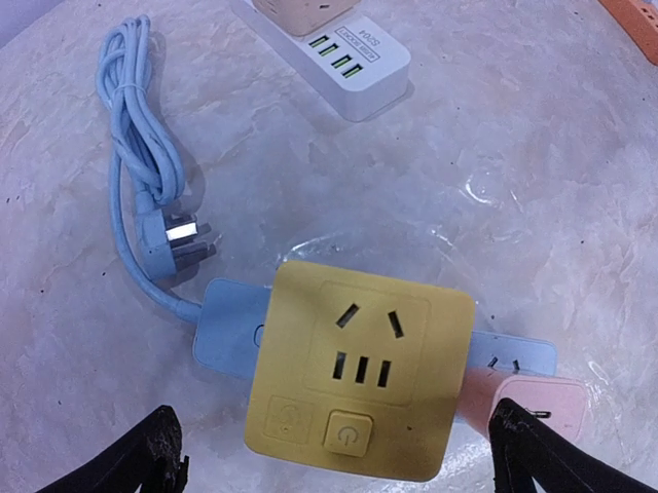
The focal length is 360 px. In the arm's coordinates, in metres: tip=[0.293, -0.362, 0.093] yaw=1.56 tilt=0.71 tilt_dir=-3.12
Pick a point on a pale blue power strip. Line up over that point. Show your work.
Pale blue power strip: pixel (229, 331)
Spot straight below the gripper: (334, 426)
Error right in the picture ≈ -0.048 m
Error up in the picture ≈ 0.029 m
Picture right, in the arm's axes = (cos(yaw), sin(yaw)) = (cos(1.56), sin(1.56)) = (0.011, 1.000)
Picture up, in the arm's axes = (-sin(yaw), cos(yaw)) = (-1.000, 0.011)
Move = error right * picture right + error up * picture up = -0.048 * (0.011, 1.000) + 0.029 * (-1.000, 0.011) = (-0.030, -0.048) m
Target = tip + move = (0.293, -0.362) + (-0.030, -0.048) = (0.263, -0.410) m
Length of the move = sqrt((-0.030)^2 + (-0.048)^2) = 0.057 m
Lined up already (within 0.02 m)? 0.057 >= 0.02, so no
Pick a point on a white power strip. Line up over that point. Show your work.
White power strip: pixel (355, 64)
Spot straight below the gripper: (334, 426)
Error right in the picture ≈ 0.014 m
Error up in the picture ≈ 0.170 m
Picture right, in the arm's axes = (cos(yaw), sin(yaw)) = (cos(1.56), sin(1.56)) = (0.011, 1.000)
Picture up, in the arm's axes = (-sin(yaw), cos(yaw)) = (-1.000, 0.011)
Move = error right * picture right + error up * picture up = 0.014 * (0.011, 1.000) + 0.170 * (-1.000, 0.011) = (-0.170, 0.016) m
Target = tip + move = (0.293, -0.362) + (-0.170, 0.016) = (0.123, -0.346) m
Length of the move = sqrt((-0.170)^2 + 0.016^2) = 0.171 m
Lined up already (within 0.02 m)? 0.171 >= 0.02, so no
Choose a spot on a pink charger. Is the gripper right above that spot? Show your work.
Pink charger: pixel (556, 400)
Spot straight below the gripper: (334, 426)
Error right in the picture ≈ 0.080 m
Error up in the picture ≈ -0.003 m
Picture right, in the arm's axes = (cos(yaw), sin(yaw)) = (cos(1.56), sin(1.56)) = (0.011, 1.000)
Picture up, in the arm's axes = (-sin(yaw), cos(yaw)) = (-1.000, 0.011)
Move = error right * picture right + error up * picture up = 0.080 * (0.011, 1.000) + (-0.003) * (-1.000, 0.011) = (0.004, 0.080) m
Target = tip + move = (0.293, -0.362) + (0.004, 0.080) = (0.297, -0.282) m
Length of the move = sqrt(0.004^2 + 0.080^2) = 0.080 m
Lined up (within 0.02 m)? 0.080 >= 0.02, so no
